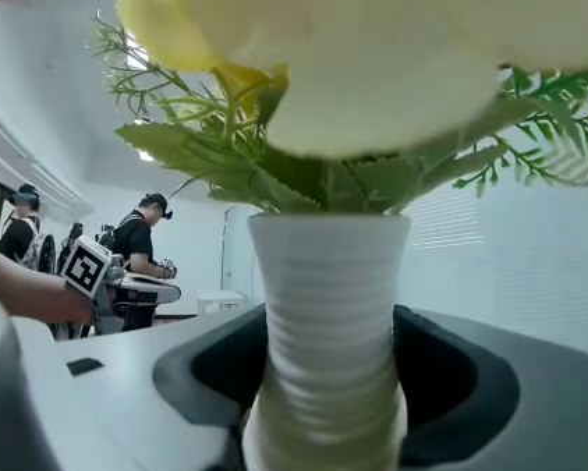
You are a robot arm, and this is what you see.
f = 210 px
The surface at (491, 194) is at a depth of 587 millimeters.
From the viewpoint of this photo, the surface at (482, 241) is 629 millimeters away.
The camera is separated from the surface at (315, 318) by 78 millimeters.
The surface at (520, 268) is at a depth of 501 millimeters.
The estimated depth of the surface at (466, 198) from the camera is 682 millimeters.
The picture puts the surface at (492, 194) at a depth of 582 millimeters.
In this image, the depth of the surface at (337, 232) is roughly 68 millimeters.
